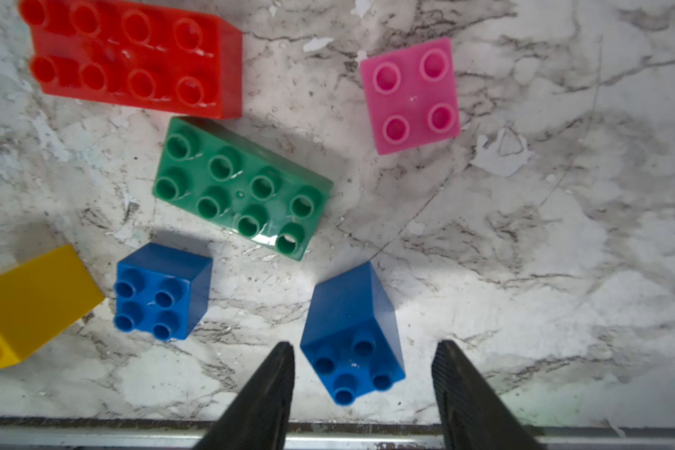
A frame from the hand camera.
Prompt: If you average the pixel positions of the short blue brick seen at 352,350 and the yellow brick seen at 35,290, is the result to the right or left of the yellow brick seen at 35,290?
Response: right

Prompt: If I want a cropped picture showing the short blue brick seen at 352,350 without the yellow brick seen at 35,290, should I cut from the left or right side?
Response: left

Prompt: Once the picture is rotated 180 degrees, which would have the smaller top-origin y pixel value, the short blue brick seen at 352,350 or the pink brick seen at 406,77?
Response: the short blue brick

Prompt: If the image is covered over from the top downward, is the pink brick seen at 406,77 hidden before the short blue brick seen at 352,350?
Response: yes

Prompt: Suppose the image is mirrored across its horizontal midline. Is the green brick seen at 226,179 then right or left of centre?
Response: left

